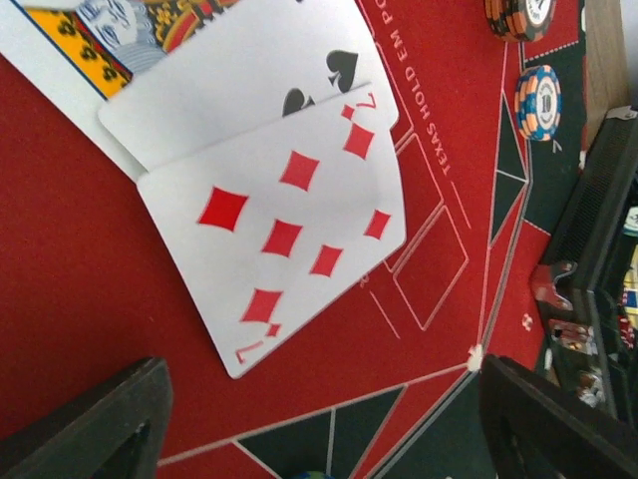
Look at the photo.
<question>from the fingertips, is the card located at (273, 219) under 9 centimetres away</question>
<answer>yes</answer>
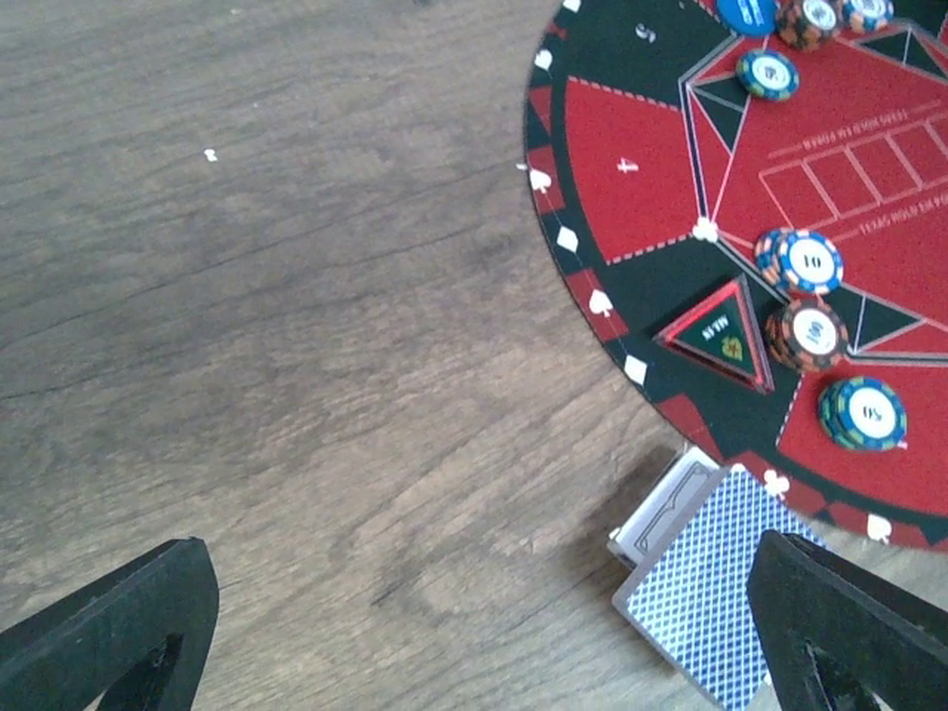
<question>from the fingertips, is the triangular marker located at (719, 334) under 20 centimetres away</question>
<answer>no</answer>
